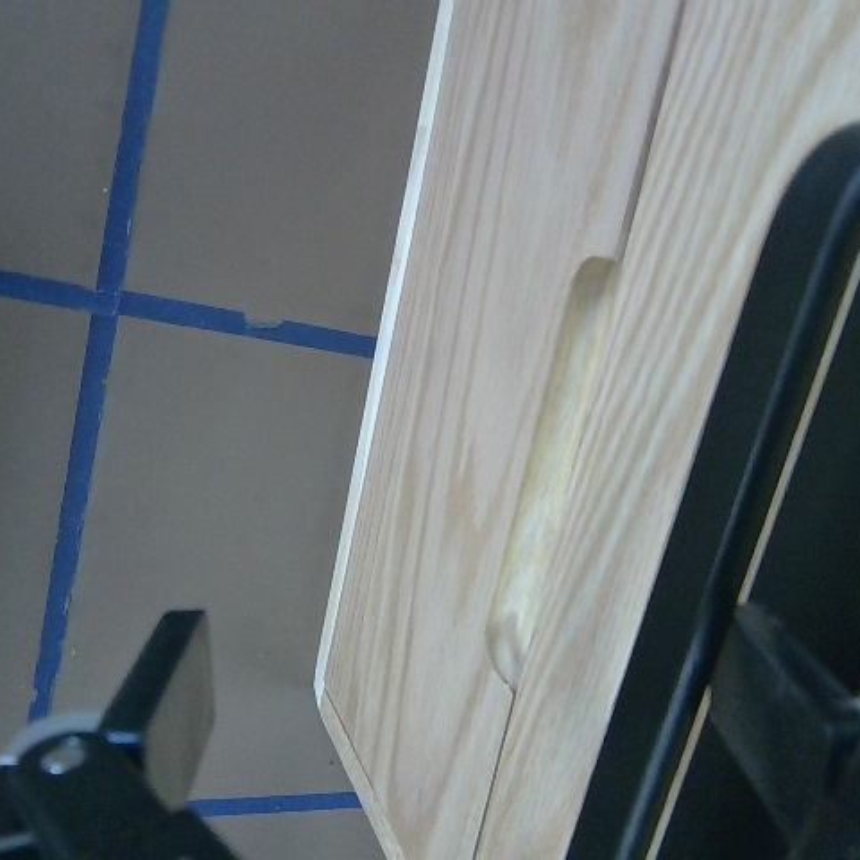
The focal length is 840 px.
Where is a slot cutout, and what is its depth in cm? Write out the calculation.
Pixel: (547, 466)
Edges: (499, 672), (603, 258)
Apparent size = sqrt((603 - 499)**2 + (672 - 258)**2) = 427 px
True size ~ 12.1 cm
Distance from the camera = focal length * true size / apparent size = 840 * 12.1 / 427 = 23.8 cm
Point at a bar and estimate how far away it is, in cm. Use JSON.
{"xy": [708, 538], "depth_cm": 12.7}
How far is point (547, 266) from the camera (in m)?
0.242
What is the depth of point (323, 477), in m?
0.379
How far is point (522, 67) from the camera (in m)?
0.266
